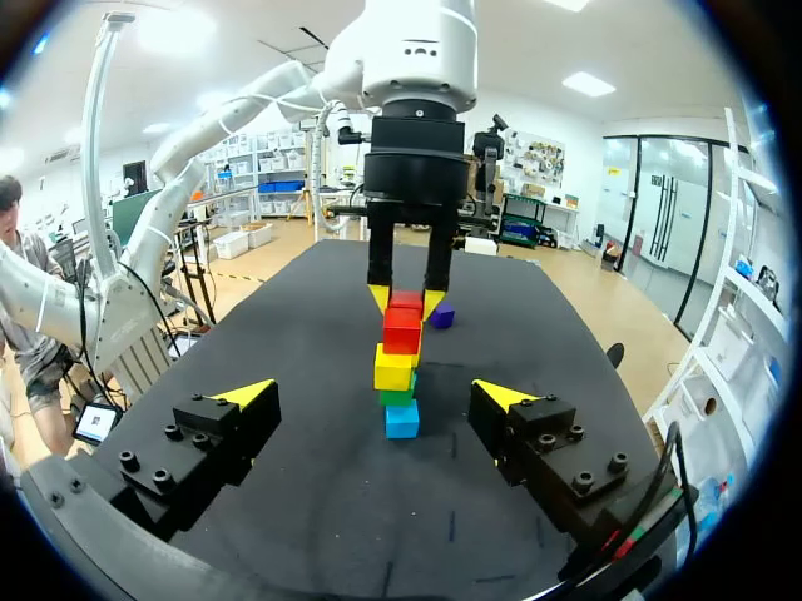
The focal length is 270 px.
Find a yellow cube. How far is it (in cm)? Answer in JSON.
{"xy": [394, 368], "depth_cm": 21.1}
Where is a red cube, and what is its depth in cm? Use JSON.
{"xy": [402, 322], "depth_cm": 21.6}
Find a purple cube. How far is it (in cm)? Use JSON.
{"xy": [441, 318], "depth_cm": 40.4}
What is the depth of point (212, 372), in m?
0.287
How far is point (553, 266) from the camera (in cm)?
305.7
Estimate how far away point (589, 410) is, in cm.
24.2
